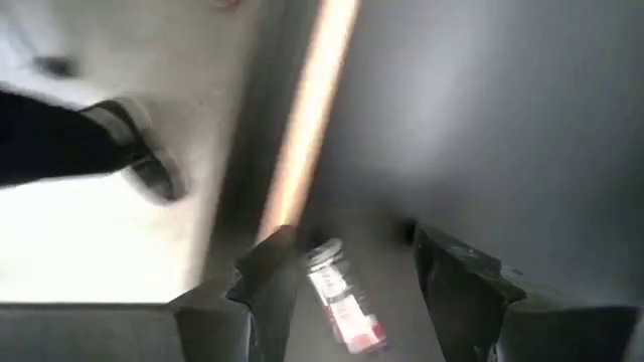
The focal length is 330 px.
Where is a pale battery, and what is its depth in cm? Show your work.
Position in the image: (342, 301)
Endpoints: (324, 308), (359, 291)
Span in the image = √((359 − 324)² + (308 − 291)²) = 39 px
Real span ≈ 1.4 cm
Distance = focal length × real span ÷ span in the image = 330 × 1.4 ÷ 39 = 11.8 cm
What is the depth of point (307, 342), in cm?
12.6
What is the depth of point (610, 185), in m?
0.13
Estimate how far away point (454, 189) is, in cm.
12.4
